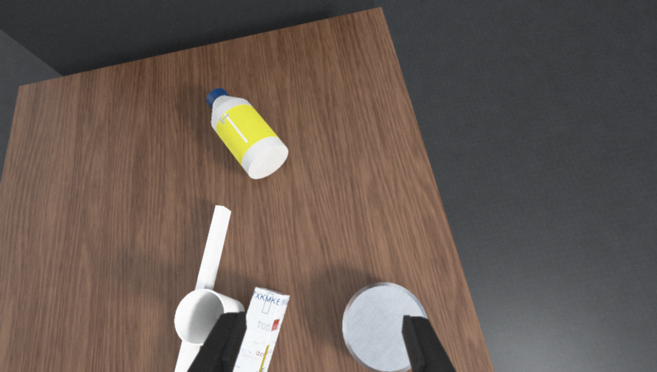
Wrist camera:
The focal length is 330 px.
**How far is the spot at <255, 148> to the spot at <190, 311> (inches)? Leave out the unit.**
7.2

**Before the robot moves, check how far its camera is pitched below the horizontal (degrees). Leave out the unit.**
70

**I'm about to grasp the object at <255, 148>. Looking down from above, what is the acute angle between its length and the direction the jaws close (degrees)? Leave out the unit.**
51

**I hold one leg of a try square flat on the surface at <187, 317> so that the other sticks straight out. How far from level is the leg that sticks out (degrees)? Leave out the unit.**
7

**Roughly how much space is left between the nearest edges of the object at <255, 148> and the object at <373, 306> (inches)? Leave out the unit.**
7.2

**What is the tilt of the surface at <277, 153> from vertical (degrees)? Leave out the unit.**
0

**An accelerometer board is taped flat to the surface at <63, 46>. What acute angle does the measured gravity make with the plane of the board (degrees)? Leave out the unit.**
0

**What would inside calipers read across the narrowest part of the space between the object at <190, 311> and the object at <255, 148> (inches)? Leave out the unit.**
5.4

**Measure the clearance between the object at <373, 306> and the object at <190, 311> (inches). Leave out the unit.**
4.3

